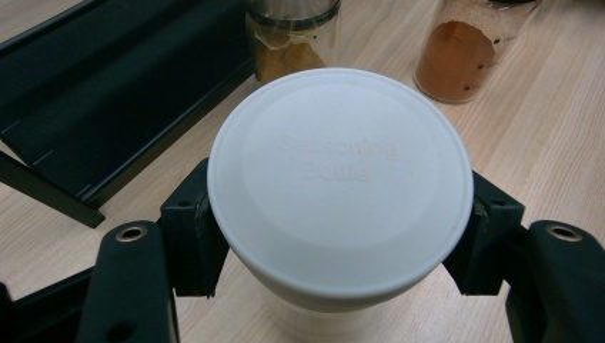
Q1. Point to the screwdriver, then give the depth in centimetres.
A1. I'd need a view that shows the screwdriver, and this one doesn't.

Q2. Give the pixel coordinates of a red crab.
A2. I can't spot any red crab.

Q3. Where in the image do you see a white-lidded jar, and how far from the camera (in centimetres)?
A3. (x=340, y=177), 7.8 centimetres

